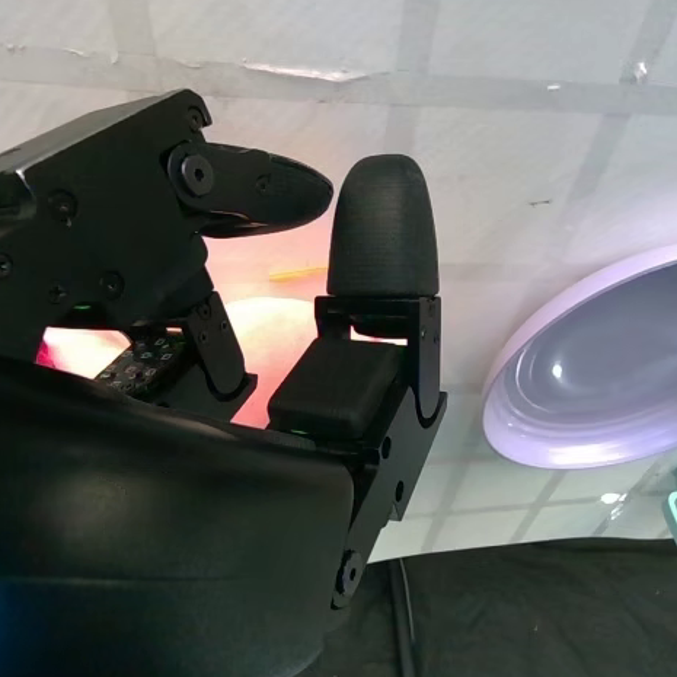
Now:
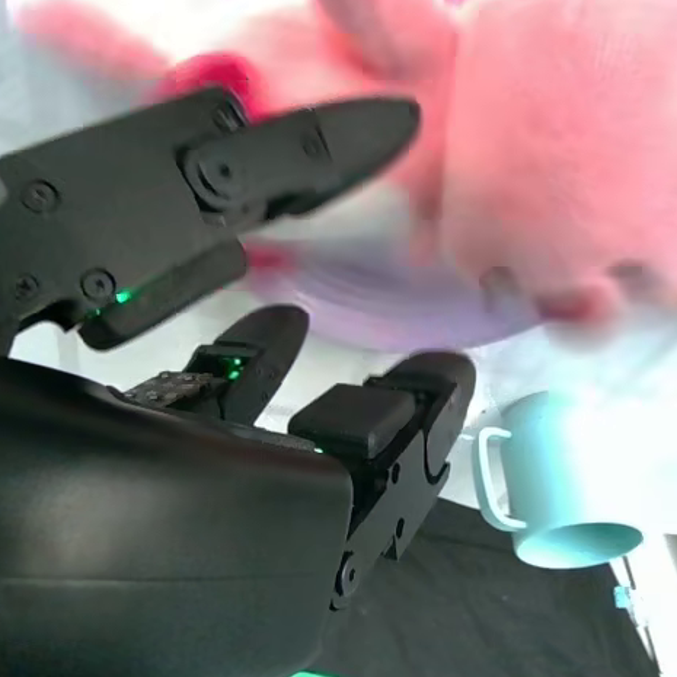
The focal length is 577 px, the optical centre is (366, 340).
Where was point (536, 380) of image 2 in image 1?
out of view
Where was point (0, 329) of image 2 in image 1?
on the gripper
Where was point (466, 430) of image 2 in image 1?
[641, 487]
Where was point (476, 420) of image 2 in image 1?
[650, 478]
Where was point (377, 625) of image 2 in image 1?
[554, 642]
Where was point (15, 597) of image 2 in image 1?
on the gripper
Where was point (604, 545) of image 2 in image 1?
out of view
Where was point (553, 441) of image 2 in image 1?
out of view
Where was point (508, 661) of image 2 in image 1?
[676, 650]
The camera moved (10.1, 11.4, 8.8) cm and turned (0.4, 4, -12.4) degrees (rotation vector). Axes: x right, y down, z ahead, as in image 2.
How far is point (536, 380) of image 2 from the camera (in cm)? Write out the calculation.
Same point in image 1: out of view, so can't triangulate
Depth ≈ 39.4 cm
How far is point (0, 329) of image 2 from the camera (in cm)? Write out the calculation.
Same point in image 1: it moves with the camera, so can't triangulate
Depth ≈ 6.9 cm
